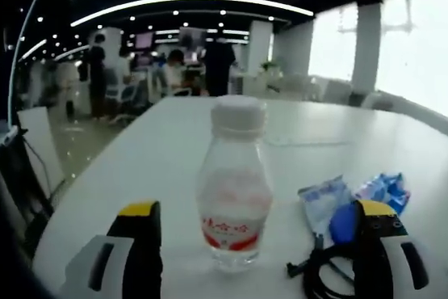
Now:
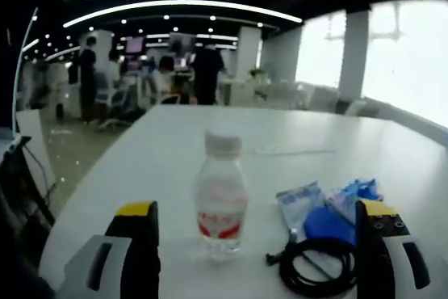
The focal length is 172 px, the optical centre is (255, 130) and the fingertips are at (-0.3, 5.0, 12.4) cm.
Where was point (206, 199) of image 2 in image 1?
[212, 197]
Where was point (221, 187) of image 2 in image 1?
[233, 178]
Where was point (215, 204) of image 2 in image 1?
[225, 204]
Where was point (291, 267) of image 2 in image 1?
[317, 279]
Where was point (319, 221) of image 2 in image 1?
[346, 222]
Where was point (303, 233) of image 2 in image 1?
[329, 236]
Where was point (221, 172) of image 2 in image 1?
[233, 159]
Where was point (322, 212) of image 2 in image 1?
[349, 210]
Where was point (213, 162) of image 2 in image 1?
[222, 144]
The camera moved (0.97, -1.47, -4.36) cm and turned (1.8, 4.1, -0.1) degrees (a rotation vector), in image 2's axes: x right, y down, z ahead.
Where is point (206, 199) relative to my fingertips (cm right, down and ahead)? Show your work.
Match in image 1: (212, 197)
Lens distortion: small
Corrected for the turn = (212, 197) rotated by (-1.8, -4.1, 0.1) degrees = (198, 205)
Disparity in x = 198 - 206 = -8 px, too small to triangulate
Estimated depth ≈ 13.5 cm
Right of the camera ≈ -4.2 cm
Down from the camera ≈ 5.9 cm
From the fingertips = (right, down, depth) - fingertips = (-4.2, 5.9, 13.5) - (-0.3, 5.0, 12.4) = (-3.9, 0.9, 1.1) cm
Is that point where the fingertips would close? maybe
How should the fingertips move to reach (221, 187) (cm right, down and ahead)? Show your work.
Match in image 1: (233, 178)
Lens distortion: small
Corrected for the turn = (233, 178) rotated by (-1.8, -4.1, 0.1) degrees = (220, 184)
Disparity in y = 184 - 187 = -3 px, too small to triangulate
Estimated depth ≈ 13.6 cm
Right of the camera ≈ -2.8 cm
Down from the camera ≈ 4.7 cm
From the fingertips = (right, down, depth) - fingertips = (-2.8, 4.7, 13.6) - (-0.3, 5.0, 12.4) = (-2.5, -0.3, 1.2) cm
Is that point where the fingertips would close? maybe
